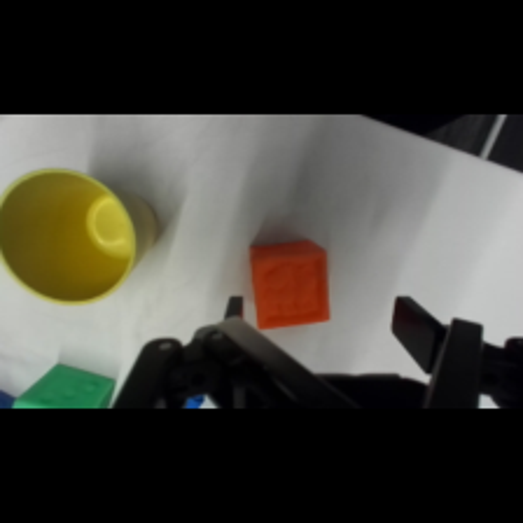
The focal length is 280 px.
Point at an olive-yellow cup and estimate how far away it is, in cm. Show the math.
Position in the image: (68, 239)
Edge pixels: (45, 298), (94, 181)
Size in pixels = sqrt((94 - 45)**2 + (298 - 181)**2) = 127 px
Real size ~ 8.8 cm
Distance = focal length * real size / size in pixels = 280 * 8.8 / 127 = 19.4 cm
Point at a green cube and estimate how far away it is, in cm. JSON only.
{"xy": [61, 388], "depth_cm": 23.8}
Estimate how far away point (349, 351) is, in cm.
27.5
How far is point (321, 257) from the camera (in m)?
0.201
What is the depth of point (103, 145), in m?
0.224
